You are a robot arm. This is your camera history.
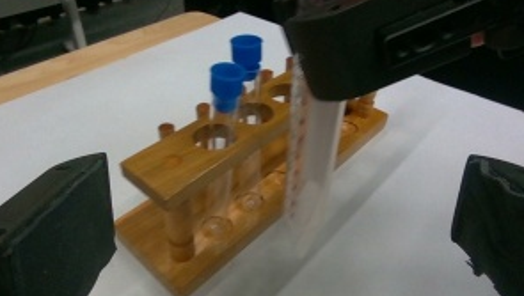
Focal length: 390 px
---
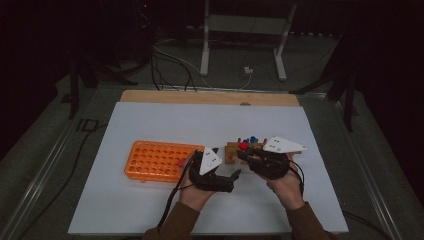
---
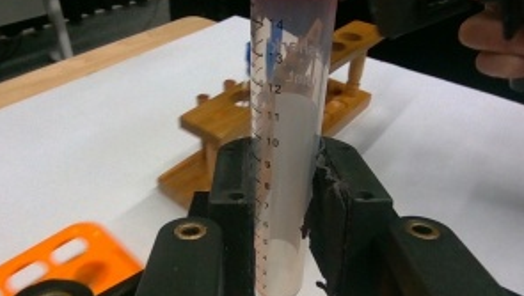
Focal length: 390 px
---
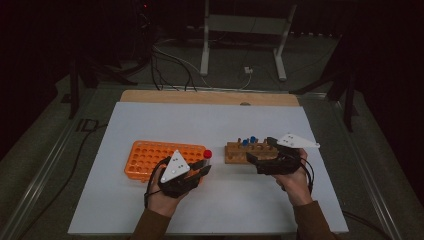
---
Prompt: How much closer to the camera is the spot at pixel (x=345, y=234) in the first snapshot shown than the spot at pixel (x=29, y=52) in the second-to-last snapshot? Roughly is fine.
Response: 64 inches.

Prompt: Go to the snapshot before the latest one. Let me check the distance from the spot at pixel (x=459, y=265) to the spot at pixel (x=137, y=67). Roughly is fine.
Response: 18 inches.

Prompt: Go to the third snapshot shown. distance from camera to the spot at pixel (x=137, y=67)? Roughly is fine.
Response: 19 inches.

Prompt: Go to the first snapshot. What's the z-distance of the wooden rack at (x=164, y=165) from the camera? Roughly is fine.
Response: 7 inches.

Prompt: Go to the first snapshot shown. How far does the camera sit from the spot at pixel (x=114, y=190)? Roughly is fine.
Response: 11 inches.

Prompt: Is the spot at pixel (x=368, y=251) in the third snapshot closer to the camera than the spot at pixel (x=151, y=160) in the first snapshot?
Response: Yes.

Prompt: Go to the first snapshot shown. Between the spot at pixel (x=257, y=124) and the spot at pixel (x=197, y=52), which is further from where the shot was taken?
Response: The spot at pixel (x=197, y=52).

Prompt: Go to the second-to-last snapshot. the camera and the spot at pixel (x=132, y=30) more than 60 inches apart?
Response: Yes.

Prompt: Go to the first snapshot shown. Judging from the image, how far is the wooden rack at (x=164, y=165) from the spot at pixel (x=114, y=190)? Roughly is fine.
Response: 5 inches.

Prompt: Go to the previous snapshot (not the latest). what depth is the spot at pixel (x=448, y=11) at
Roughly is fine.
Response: 7 inches.

